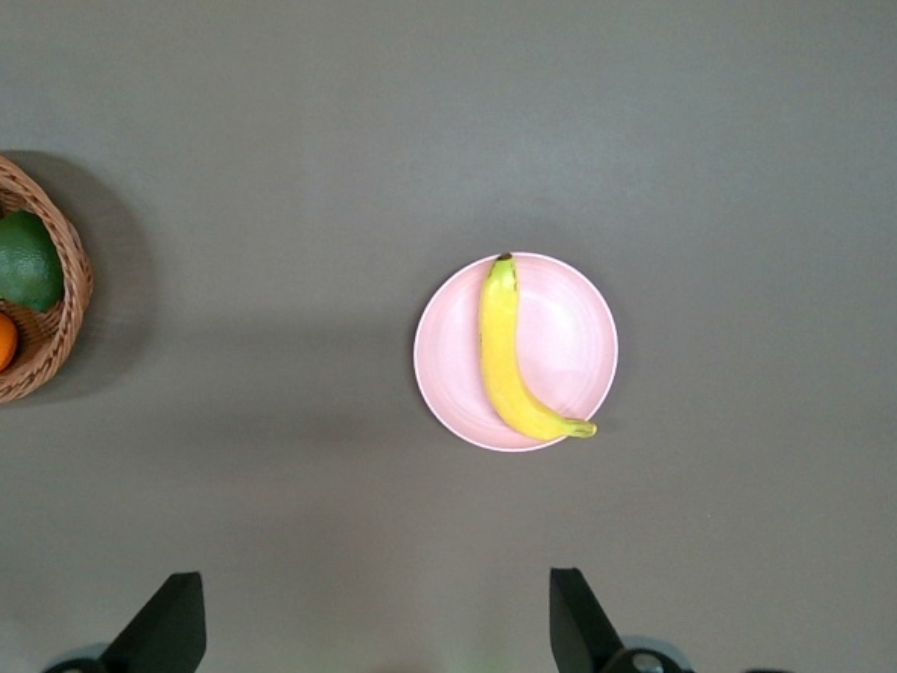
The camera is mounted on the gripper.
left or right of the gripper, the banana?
right
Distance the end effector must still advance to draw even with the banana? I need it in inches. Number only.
16
